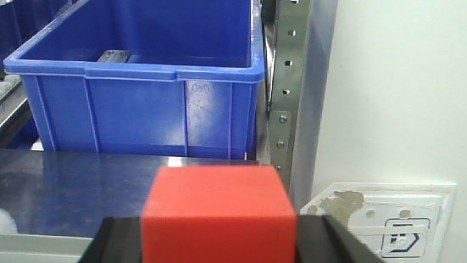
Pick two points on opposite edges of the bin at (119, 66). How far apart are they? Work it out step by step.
Physical size ~ 33.5 cm
Endpoints: (4, 62), (263, 73)
Apparent size = sqrt((263 - 4)**2 + (73 - 62)**2) = 259 px
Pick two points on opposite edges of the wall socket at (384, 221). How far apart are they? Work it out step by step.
Physical size ~ 27.2 cm
Endpoints: (310, 201), (443, 237)
Apparent size = sqrt((443 - 310)**2 + (237 - 201)**2) = 138 px
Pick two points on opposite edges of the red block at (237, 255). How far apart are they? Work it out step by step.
Physical size ~ 3.2 cm
Endpoints: (143, 255), (294, 255)
Apparent size = 294 - 143 = 151 px
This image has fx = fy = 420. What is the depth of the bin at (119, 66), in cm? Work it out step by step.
Distance = focal length * physical size / apparent size = 420 * 33.5 / 259 = 54.3 cm
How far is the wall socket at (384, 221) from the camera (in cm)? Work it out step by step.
Distance = focal length * physical size / apparent size = 420 * 27.2 / 138 = 82.8 cm
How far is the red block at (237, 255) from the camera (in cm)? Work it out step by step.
Distance = focal length * physical size / apparent size = 420 * 3.2 / 151 = 8.9 cm
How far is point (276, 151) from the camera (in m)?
0.699
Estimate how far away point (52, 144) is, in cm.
60.3
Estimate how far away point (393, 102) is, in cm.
75.4
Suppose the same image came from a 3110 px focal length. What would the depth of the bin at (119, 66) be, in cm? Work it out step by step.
Distance = focal length * physical size / apparent size = 3110 * 33.5 / 259 = 402.3 cm
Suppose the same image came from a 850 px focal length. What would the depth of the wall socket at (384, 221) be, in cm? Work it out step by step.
Distance = focal length * physical size / apparent size = 850 * 27.2 / 138 = 167.5 cm
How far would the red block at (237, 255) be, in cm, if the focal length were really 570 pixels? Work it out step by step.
Distance = focal length * physical size / apparent size = 570 * 3.2 / 151 = 12.1 cm
